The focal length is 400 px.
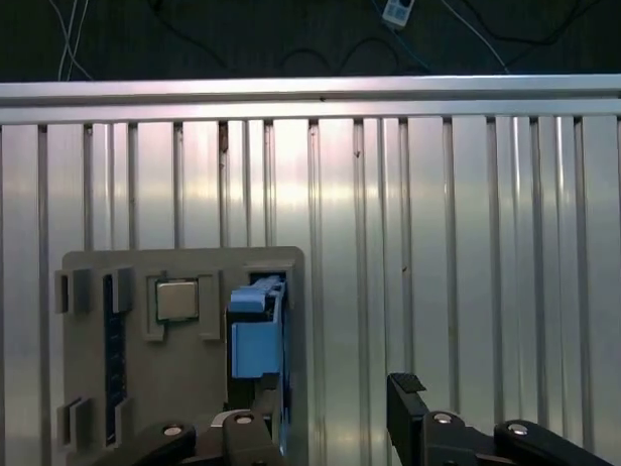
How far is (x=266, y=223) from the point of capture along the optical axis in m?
0.35

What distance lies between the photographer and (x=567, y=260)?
356 millimetres

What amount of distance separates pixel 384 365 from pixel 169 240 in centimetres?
21.8

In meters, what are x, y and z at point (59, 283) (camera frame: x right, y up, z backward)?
(-0.200, -0.041, -0.316)

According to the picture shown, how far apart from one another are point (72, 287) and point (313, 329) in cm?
20.0

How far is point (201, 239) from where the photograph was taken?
349mm

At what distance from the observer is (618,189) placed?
0.36 metres

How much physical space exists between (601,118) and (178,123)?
1.253 feet

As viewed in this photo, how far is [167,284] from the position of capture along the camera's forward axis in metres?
0.33

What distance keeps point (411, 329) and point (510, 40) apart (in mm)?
1244

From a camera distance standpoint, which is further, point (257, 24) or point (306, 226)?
point (257, 24)

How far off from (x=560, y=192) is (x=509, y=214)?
0.05 meters

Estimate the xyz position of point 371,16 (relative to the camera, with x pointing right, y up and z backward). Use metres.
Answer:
(0.188, 0.668, -1.230)

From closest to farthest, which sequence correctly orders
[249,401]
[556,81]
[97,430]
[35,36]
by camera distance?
[249,401]
[97,430]
[556,81]
[35,36]

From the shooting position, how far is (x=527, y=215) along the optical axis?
357mm

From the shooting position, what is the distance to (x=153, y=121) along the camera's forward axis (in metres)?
0.35

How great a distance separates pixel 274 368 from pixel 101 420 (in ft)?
0.77

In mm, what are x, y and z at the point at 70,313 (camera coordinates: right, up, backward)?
(-192, -64, -316)

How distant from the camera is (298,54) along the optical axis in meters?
1.23

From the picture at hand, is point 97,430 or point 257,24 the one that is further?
point 257,24

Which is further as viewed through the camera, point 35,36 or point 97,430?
point 35,36

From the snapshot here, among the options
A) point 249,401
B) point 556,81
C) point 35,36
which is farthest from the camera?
point 35,36

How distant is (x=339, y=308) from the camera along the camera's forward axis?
350 mm
